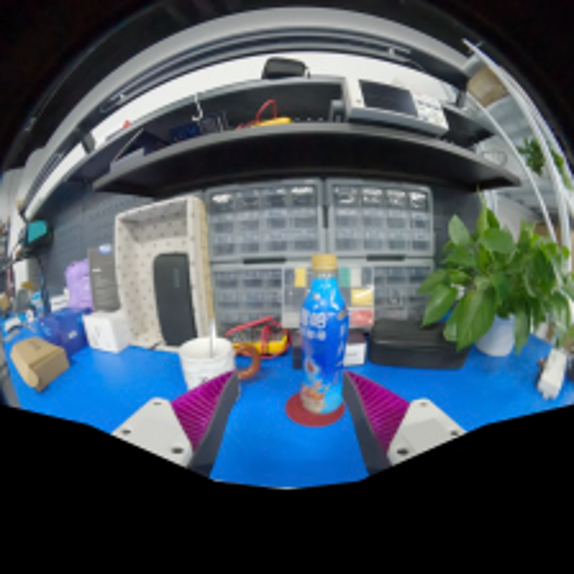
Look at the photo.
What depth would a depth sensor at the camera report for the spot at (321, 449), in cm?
21.4 centimeters or so.

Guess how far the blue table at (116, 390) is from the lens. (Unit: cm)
It's 28.4 centimeters away.

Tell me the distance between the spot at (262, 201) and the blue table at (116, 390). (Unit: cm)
Looks like 51.4 centimeters.

